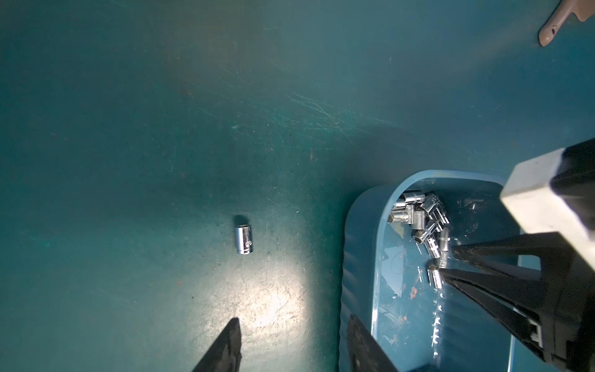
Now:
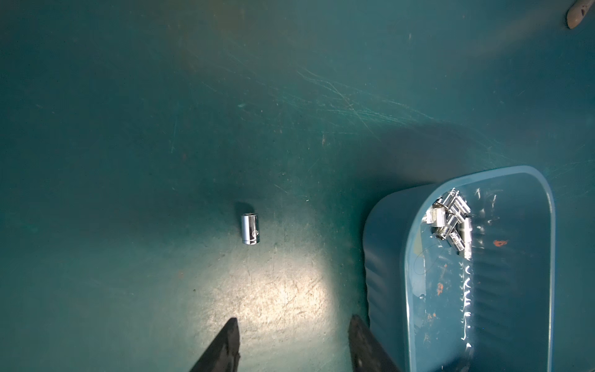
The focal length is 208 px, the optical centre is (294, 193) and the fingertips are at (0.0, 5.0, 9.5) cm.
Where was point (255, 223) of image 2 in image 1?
[248, 234]
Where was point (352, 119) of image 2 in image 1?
[338, 136]
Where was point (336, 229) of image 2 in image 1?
[325, 238]
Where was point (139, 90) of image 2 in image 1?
[141, 116]
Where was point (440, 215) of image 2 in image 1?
[420, 218]
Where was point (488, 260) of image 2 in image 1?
[461, 270]
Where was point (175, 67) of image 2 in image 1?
[174, 94]
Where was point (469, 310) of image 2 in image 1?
[439, 320]
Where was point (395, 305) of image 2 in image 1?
[364, 302]
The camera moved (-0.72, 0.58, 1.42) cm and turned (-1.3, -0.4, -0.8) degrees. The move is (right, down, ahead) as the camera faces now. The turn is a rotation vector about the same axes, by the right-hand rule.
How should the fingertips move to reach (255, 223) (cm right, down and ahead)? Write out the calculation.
Match in image 1: (248, 234)
Lens distortion: small
Without the rotation = (248, 234) rotated by (1.3, 0.4, 0.8) degrees = (249, 228)
Disparity in x = 249 - 255 = -6 px, too small to triangulate
Depth by eye ≈ 15.5 cm
Right of the camera = (x - centre x) × depth / focal length = (255 - 294) × 15.5 / 208 = -2.9 cm
Down from the camera = (y - centre y) × depth / focal length = (223 - 193) × 15.5 / 208 = 2.2 cm
Offset = (right, down, depth) - fingertips = (-2.9, 2.2, 15.5) - (0.0, 5.0, 9.5) = (-2.9, -2.8, 6.0) cm
Would the fingertips close on that exact spot? no
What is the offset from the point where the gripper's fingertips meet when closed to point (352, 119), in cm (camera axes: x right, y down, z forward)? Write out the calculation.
Match in image 1: (338, 136)
Lens distortion: small, but non-square pixels can throw off triangulation
Depth by eye ≈ 18.2 cm
Right of the camera ≈ 5.0 cm
Down from the camera ≈ -6.1 cm
Offset = (right, down, depth) - fingertips = (5.0, -6.1, 18.2) - (0.0, 5.0, 9.5) = (5.0, -11.1, 8.7) cm
Would the fingertips close on that exact spot? no
